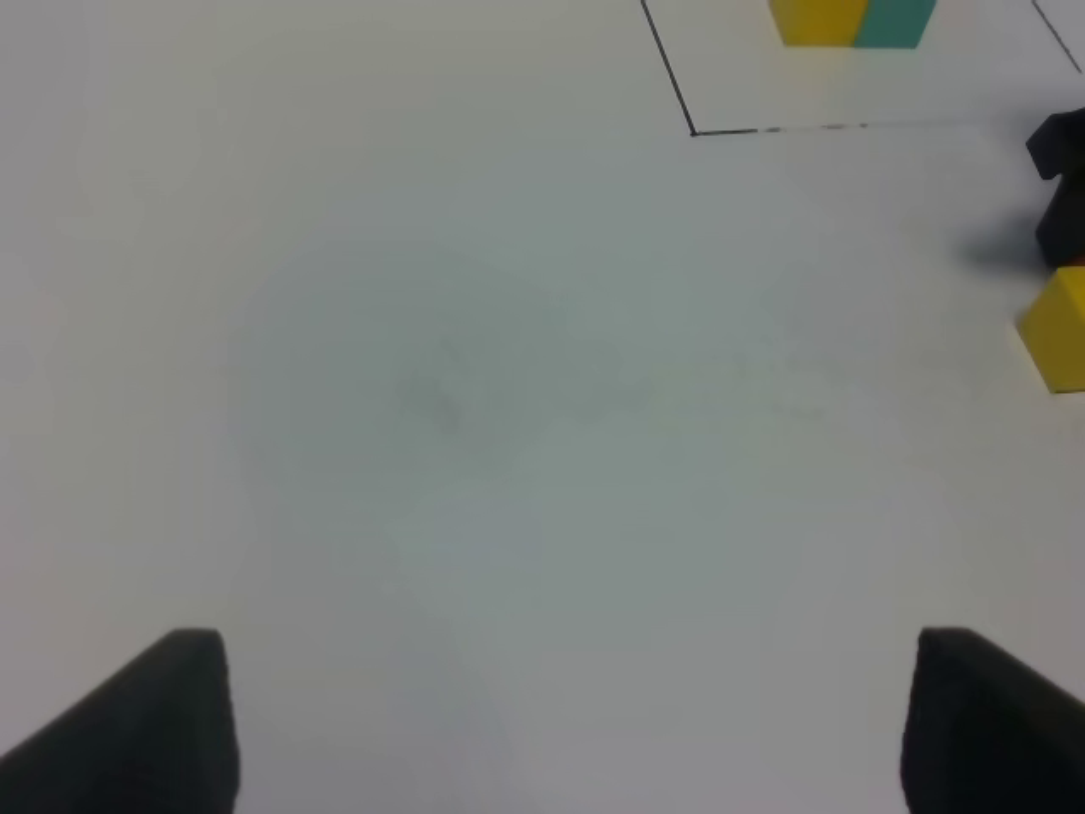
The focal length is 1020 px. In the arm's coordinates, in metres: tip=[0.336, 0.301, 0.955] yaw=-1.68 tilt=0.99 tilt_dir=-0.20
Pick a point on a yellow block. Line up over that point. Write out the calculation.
Yellow block: pixel (1060, 333)
Where the gripper would land: below the picture
Offset right in the picture ≈ 0.237 m
Offset up in the picture ≈ 0.221 m
Picture right, in the arm's axes = (cos(yaw), sin(yaw)) = (cos(-1.68), sin(-1.68)) = (-0.109, -0.994)
Picture up, in the arm's axes = (-sin(yaw), cos(yaw)) = (0.994, -0.109)
Move = offset right × picture right + offset up × picture up = 0.237 × (-0.109, -0.994) + 0.221 × (0.994, -0.109) = (0.194, -0.260) m
New position = tip + move = (0.336, 0.301) + (0.194, -0.260) = (0.530, 0.041) m
Length of the move = √(0.194² + (-0.260)²) = 0.324 m
Lined up to begin with (within 0.02 m)? 0.324 ≥ 0.02, so no
